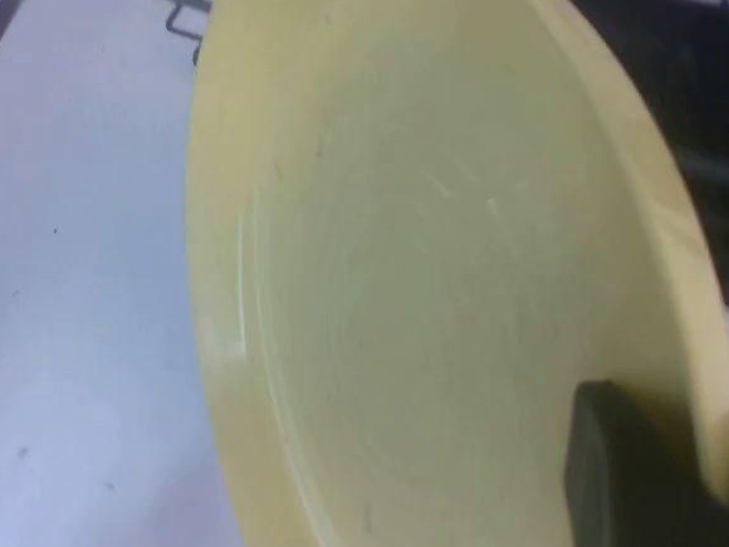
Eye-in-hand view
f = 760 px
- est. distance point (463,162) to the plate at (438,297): 3 centimetres
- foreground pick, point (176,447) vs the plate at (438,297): the plate at (438,297)
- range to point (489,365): 16 centimetres
